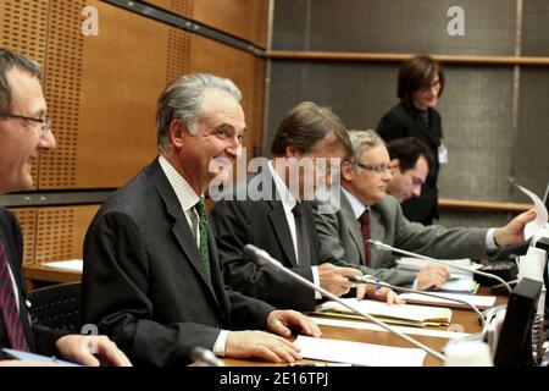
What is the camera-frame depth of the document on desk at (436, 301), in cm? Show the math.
Edges: (400, 296), (495, 302)
Actual span parallel to the image plane ≈ 34.5 cm
Apparent span = √((495 − 400)² + (302 − 296)²) = 95 px
Focal length ≈ 700 px
Distance = focal length × actual span / apparent span = 700 × 34.5 / 95 = 254.2 cm
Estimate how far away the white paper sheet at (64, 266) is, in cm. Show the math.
Edges: (40, 265), (83, 265)
Actual span parallel to the image plane ≈ 19.8 cm
Apparent span = 83 − 40 = 43 px
Distance = focal length × actual span / apparent span = 700 × 19.8 / 43 = 322.3 cm
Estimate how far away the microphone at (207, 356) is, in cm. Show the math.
Edges: (191, 355), (224, 363)
Actual span parallel to the image plane ≈ 4.9 cm
Apparent span = √((224 − 191)² + (363 − 355)²) = 34 px
Distance = focal length × actual span / apparent span = 700 × 4.9 / 34 = 100.9 cm
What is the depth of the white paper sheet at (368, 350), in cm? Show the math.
Edges: (296, 345), (424, 360)
Actual span parallel to the image plane ≈ 31.5 cm
Apparent span = √((424 − 296)² + (360 − 345)²) = 129 px
Distance = focal length × actual span / apparent span = 700 × 31.5 / 129 = 170.9 cm
